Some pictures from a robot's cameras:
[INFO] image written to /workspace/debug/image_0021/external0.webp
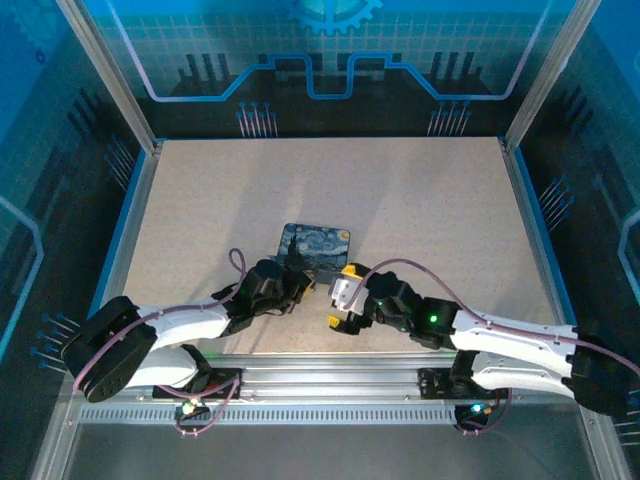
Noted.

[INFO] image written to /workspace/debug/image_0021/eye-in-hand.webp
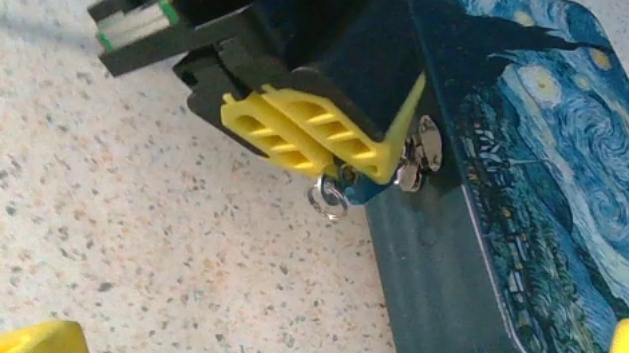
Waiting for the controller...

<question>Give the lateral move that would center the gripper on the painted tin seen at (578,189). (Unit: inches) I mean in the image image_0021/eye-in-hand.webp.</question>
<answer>3.7 right</answer>
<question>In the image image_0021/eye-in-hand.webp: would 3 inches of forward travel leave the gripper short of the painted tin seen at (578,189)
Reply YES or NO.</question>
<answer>YES</answer>
